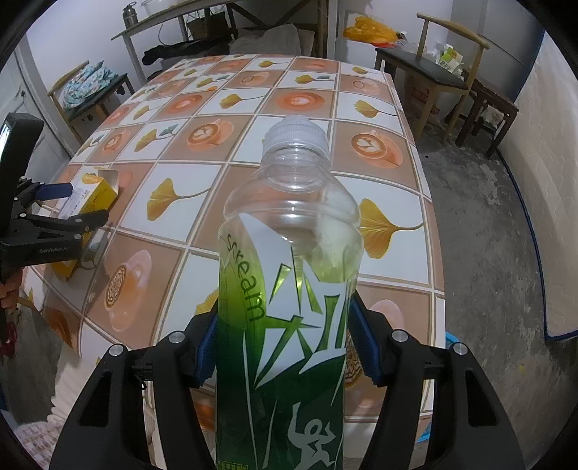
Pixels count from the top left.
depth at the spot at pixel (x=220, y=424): 0.066 m
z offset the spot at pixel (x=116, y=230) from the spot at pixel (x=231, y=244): 0.090 m
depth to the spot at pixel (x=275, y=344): 0.074 m
